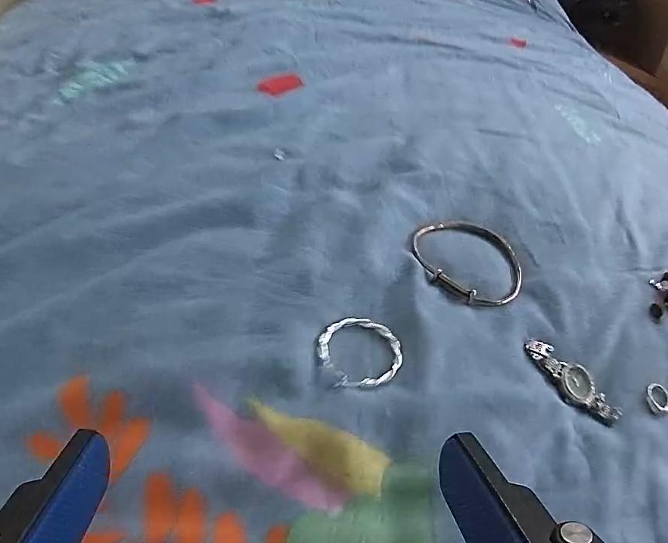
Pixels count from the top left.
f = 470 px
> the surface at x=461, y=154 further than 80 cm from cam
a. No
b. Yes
a.
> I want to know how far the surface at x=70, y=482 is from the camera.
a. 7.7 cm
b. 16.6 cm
a.
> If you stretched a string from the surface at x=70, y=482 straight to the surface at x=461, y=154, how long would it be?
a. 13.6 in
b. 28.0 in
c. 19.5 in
a.
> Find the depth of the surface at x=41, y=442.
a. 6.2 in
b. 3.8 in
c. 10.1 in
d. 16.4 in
a.
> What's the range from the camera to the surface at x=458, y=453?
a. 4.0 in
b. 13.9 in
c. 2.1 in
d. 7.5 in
a.
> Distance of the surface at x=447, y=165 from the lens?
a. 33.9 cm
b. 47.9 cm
a.
